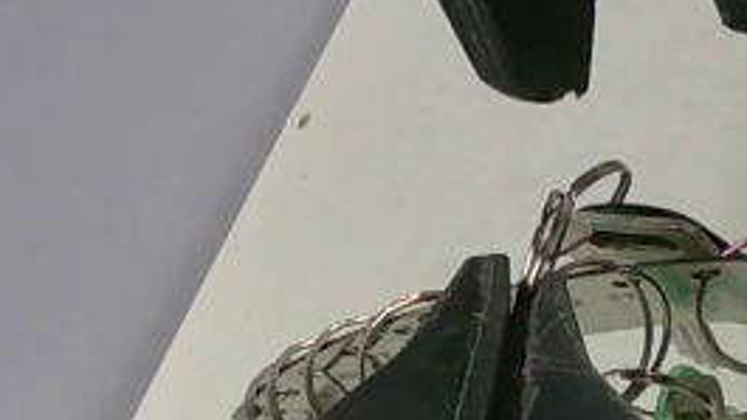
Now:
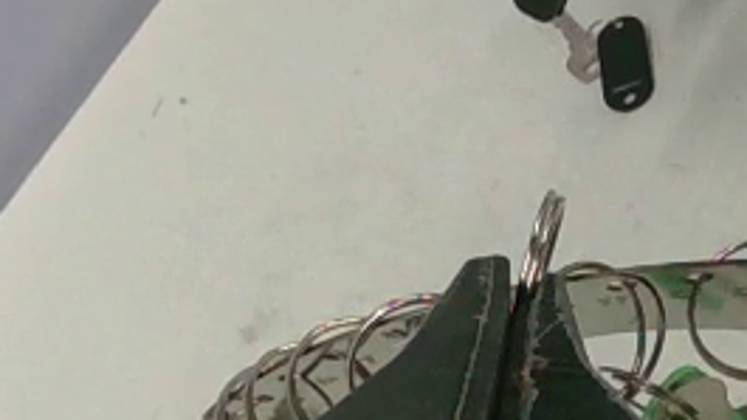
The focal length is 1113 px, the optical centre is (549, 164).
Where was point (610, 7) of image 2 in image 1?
hidden
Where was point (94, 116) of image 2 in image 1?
out of view
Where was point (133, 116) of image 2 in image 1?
out of view
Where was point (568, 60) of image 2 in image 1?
hidden
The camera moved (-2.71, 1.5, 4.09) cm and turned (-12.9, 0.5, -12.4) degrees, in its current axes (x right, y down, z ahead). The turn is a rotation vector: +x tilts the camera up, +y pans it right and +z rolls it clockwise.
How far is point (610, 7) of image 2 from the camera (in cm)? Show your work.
In image 1: hidden, so can't triangulate
Estimated depth ≈ 49.6 cm
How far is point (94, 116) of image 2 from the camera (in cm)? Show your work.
In image 1: out of view, so can't triangulate
Estimated depth ≈ 66.2 cm
